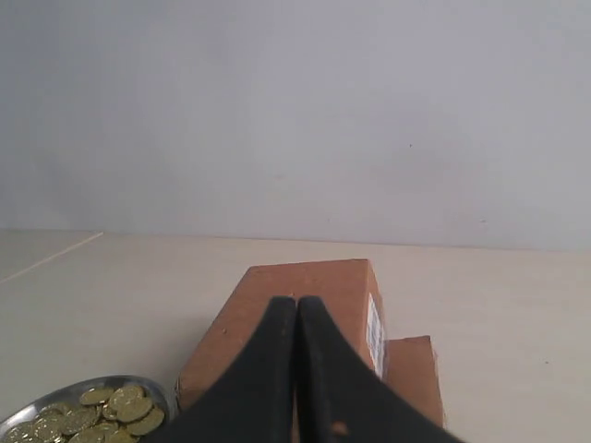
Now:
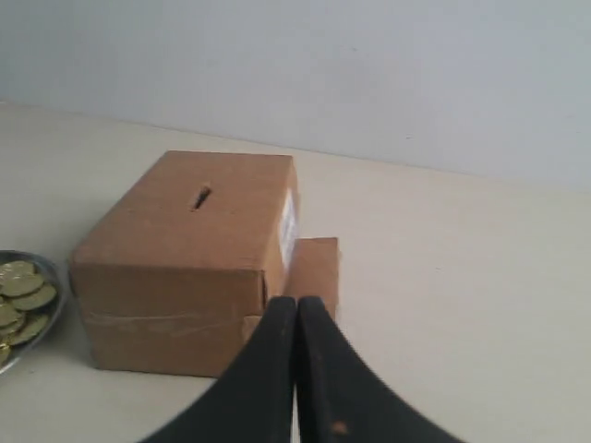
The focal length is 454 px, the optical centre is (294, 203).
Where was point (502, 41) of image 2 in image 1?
[567, 118]
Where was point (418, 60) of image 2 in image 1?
[482, 146]
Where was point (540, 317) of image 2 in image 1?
out of view
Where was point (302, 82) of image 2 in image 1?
[370, 182]
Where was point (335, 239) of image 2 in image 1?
[427, 338]
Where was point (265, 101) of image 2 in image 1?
[337, 204]
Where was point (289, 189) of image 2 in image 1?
[370, 294]
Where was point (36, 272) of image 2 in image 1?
[145, 396]
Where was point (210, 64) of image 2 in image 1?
[283, 177]
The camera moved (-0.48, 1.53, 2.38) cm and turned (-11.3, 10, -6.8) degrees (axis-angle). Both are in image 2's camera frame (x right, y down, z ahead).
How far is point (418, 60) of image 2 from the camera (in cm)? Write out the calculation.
In image 1: (482, 146)
Lens distortion: small
Without the rotation = (482, 146) rotated by (11.3, -10, 6.8) degrees = (410, 76)
Parallax in y = 76 - 60 = 16 px
Pixels from centre = 76 - 203 = -127 px
Depth = (focal length * move down - pixels from centre * move ahead) / parallax = (454 * 1.53 - (-127) * 2.38) / 16 = (694.62 - (-302.26)) / 16 = 996.88 / 16 = 62.3 cm
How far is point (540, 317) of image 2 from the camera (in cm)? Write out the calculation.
In image 1: out of view, so can't triangulate
Depth by eye: about 41.7 cm
